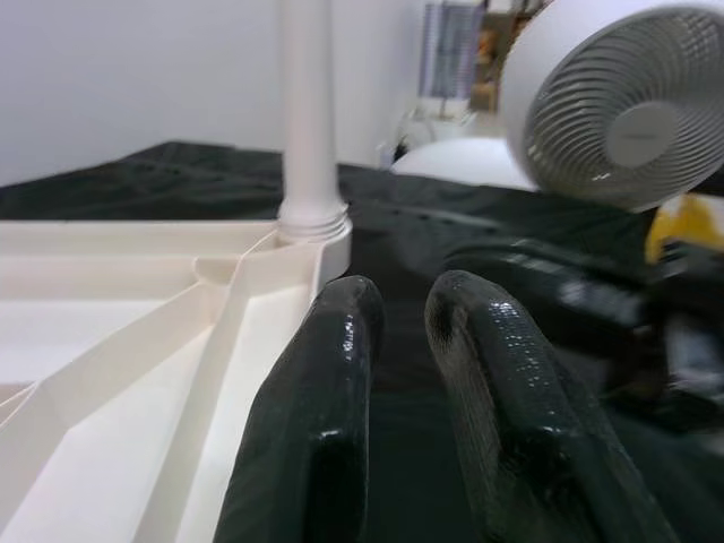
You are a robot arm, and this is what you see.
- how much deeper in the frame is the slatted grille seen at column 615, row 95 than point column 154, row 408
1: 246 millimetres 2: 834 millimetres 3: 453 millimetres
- 1
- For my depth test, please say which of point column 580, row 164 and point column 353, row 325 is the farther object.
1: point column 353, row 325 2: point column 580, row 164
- 2
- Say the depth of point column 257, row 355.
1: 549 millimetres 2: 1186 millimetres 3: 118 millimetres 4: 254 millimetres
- 4
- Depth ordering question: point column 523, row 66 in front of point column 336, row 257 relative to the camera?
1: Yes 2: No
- 2
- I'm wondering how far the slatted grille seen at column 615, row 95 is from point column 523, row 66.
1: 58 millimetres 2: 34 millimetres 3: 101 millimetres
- 3
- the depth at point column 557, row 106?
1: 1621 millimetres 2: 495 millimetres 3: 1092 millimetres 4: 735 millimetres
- 2
